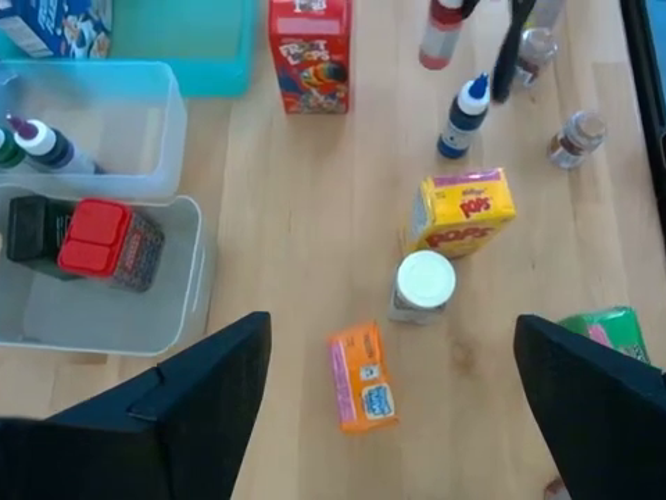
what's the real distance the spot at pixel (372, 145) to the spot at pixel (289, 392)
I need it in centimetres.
27.4

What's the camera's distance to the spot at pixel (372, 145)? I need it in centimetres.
49.7

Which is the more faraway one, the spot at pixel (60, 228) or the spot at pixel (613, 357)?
spot at pixel (60, 228)

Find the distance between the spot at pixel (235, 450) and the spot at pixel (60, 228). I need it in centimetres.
39.8

